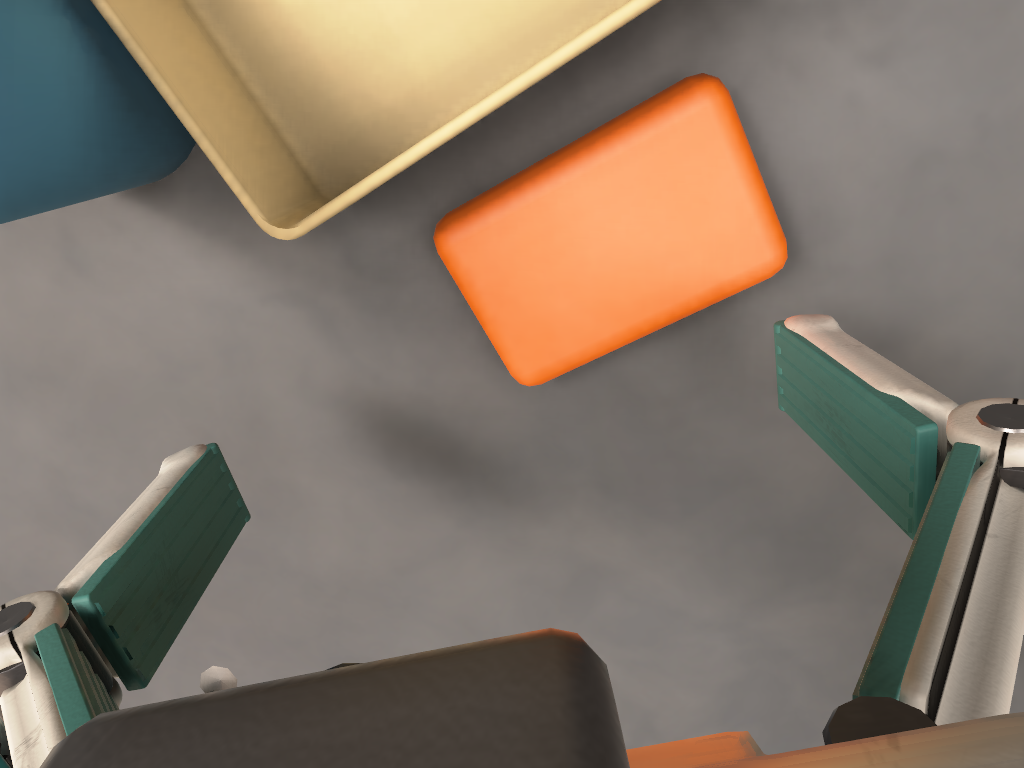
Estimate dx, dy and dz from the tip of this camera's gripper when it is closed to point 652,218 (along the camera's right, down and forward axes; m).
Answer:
(0.042, -0.055, 0.006)

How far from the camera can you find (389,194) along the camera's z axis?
0.198 m

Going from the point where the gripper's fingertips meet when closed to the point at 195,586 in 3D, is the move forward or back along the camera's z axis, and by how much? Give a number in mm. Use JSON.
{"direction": "back", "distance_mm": 23}

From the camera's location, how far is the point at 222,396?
233 millimetres

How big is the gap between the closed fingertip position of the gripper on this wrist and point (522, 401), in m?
0.054

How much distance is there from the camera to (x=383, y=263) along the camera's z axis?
0.682 ft

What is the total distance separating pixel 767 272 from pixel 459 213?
0.288 ft

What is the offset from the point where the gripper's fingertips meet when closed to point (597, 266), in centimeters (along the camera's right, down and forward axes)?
(2.8, -4.3, 1.3)

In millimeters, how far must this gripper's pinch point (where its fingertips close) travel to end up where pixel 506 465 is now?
67

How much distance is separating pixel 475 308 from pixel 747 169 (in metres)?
0.083

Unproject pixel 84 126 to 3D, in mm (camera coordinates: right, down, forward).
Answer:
(-94, -57, 144)

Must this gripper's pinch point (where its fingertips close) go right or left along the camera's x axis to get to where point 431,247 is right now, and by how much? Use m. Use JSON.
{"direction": "left", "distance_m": 0.021}

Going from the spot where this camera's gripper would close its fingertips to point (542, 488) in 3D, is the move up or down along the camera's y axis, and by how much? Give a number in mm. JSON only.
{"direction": "down", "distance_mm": 28}

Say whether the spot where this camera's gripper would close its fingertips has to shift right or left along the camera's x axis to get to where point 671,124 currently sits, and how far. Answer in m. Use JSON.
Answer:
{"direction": "right", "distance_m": 0.044}

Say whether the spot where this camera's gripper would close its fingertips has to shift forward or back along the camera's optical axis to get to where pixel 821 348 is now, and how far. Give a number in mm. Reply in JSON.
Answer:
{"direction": "back", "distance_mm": 29}

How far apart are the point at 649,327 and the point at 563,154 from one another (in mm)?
55

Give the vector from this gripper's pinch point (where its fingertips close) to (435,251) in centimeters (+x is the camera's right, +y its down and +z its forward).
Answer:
(-2.0, -5.1, 3.2)

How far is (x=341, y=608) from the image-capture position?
0.273 meters

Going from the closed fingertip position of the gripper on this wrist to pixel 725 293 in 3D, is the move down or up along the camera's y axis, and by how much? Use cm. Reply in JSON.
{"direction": "up", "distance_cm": 3.6}

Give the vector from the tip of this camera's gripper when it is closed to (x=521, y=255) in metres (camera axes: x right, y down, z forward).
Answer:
(0.006, -0.046, 0.013)
